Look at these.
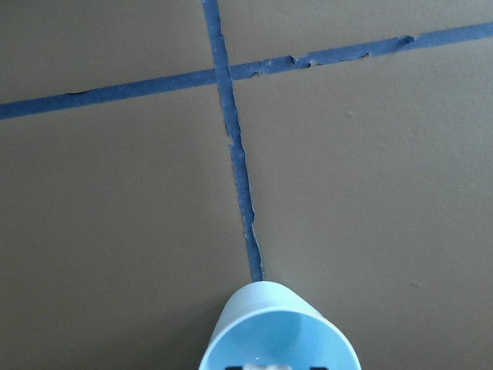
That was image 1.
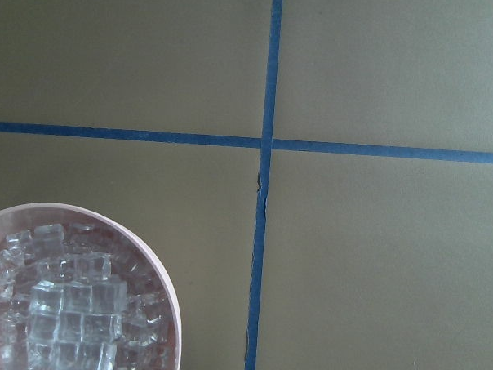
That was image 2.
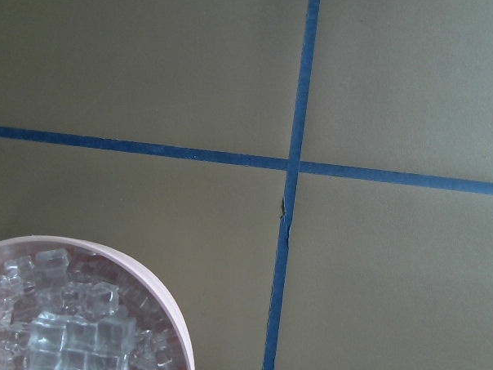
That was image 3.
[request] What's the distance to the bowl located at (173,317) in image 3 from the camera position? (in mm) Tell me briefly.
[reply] Roughly 239 mm from the viewpoint.
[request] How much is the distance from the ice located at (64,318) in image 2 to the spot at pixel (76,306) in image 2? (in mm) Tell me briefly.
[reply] Looks like 13 mm.
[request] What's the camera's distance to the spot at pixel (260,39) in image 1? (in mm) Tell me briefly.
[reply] The camera is 252 mm from the spot at pixel (260,39) in image 1.
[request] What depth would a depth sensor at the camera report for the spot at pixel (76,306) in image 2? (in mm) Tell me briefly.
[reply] It's 308 mm away.
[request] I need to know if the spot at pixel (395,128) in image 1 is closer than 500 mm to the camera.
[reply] yes
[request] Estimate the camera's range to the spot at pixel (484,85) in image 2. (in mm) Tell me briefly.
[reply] About 363 mm.
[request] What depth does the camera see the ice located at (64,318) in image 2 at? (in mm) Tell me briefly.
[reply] Close to 307 mm.
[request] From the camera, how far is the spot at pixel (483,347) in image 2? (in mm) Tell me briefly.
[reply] Roughly 351 mm.
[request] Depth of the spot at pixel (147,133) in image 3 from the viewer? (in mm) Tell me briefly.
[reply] Approximately 339 mm.
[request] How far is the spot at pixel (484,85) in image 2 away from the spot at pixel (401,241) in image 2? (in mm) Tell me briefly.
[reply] I'd say 170 mm.
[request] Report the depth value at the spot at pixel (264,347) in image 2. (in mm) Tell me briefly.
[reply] Roughly 359 mm.
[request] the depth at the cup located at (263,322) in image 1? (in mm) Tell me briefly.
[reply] Somewhere near 253 mm.
